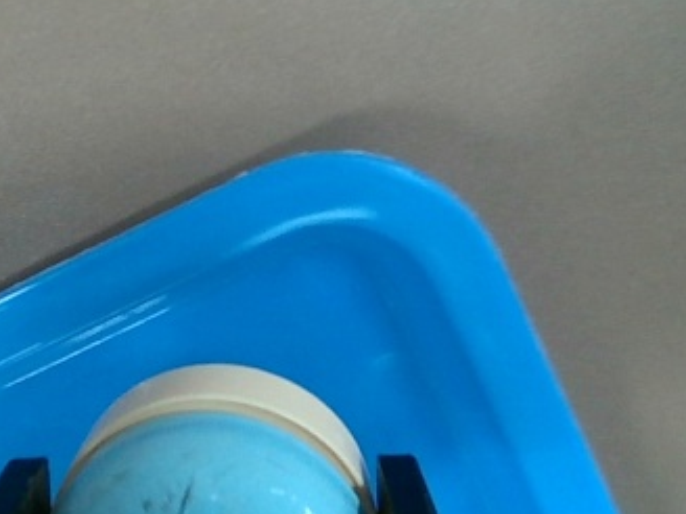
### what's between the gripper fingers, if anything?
A rounded light blue object with a cream rim is between the two dark fingertips.

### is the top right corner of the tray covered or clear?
It's clear, with nothing sitting in it.

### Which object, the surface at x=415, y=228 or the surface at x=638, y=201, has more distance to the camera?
The surface at x=638, y=201.

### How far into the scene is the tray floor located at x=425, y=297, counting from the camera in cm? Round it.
17 centimeters.

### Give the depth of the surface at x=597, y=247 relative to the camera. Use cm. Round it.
20 centimeters.

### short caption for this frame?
Rounded object over blue tray corner

